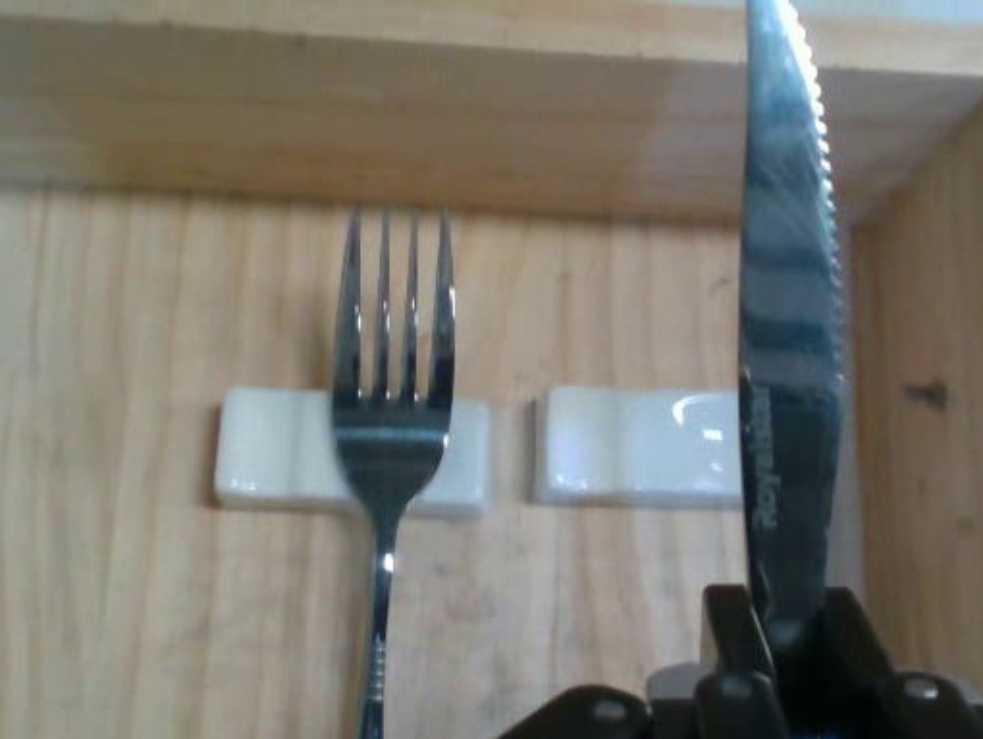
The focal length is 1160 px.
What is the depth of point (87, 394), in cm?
33.3
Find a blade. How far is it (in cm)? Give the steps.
Position in the image: (789, 249)
Edges: (740, 342), (840, 339)
Size in the image = sqrt((840 - 740)^2 + (342 - 339)^2) = 100 px
Actual size: about 1.4 cm
Distance = focal length * actual size / size in the image = 1160 * 1.4 / 100 = 16.2 cm
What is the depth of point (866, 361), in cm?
35.5
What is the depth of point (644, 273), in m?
0.358
